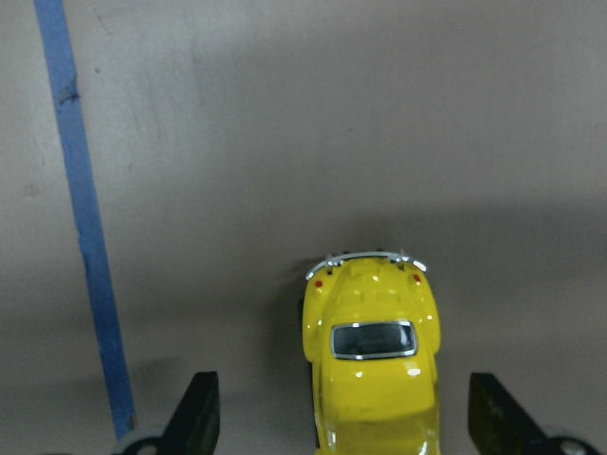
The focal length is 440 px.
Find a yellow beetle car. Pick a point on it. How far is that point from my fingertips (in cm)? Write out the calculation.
Where the fingertips would meet: at (340, 387), depth ~ 16.0 cm
Yellow beetle car: at (370, 317), depth ~ 13.8 cm
Forward = object depth - fingertip depth = 13.8 - 16.0 = -2.2 cm
Right of the fingertips ~ 0.8 cm
Down from the fingertips ~ -3.0 cm
Straight-line distance = sqrt(forward**2 + right**2 + down**2) = sqrt((-2.2)**2 + 0.8**2 + (-3.0)**2) = 3.8 cm
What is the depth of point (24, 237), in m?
0.172
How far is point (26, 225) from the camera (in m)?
0.171
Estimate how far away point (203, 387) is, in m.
0.136
